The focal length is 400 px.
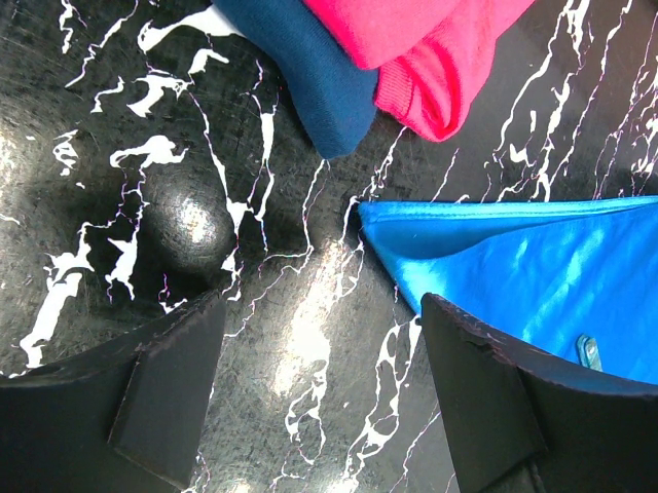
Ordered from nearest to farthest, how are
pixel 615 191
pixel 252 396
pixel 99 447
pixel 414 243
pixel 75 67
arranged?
pixel 99 447 < pixel 75 67 < pixel 252 396 < pixel 414 243 < pixel 615 191

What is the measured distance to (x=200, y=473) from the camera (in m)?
0.17

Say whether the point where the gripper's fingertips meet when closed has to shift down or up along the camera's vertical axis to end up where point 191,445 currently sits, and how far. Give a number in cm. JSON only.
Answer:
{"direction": "down", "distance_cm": 3.6}

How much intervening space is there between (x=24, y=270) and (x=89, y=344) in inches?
1.26

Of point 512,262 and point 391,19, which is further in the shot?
point 512,262

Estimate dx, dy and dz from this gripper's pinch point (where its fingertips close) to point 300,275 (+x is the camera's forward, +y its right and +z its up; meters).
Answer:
(0.021, -0.011, 0.008)

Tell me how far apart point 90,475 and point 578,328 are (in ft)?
1.00

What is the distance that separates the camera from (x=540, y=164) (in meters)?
0.23

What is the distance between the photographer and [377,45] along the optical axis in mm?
123

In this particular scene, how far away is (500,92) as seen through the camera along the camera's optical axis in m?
0.20

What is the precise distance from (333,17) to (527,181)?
16.2 cm

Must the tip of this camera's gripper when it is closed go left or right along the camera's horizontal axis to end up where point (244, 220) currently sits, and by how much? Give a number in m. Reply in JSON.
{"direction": "left", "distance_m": 0.031}

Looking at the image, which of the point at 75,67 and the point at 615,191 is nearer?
the point at 75,67

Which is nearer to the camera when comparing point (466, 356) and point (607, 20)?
point (466, 356)

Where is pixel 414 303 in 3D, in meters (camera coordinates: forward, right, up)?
(0.204, 0.043, -0.027)

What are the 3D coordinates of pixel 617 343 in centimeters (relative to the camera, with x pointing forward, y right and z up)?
(30.8, 22.3, -7.3)

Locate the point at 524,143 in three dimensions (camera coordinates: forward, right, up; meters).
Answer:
(0.220, 0.107, 0.059)

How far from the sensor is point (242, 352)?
0.17m

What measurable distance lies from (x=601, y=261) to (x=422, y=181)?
18.0cm

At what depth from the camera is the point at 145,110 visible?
12.7 centimetres

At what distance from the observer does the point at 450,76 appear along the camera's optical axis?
0.516 ft

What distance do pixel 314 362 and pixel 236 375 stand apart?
1.43 inches

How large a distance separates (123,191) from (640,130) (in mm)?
323

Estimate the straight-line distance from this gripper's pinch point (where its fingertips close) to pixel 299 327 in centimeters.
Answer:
3.3

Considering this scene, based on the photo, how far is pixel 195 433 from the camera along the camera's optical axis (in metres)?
0.12

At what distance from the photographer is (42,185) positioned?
119 mm

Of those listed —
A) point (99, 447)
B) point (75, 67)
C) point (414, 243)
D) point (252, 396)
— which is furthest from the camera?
point (414, 243)
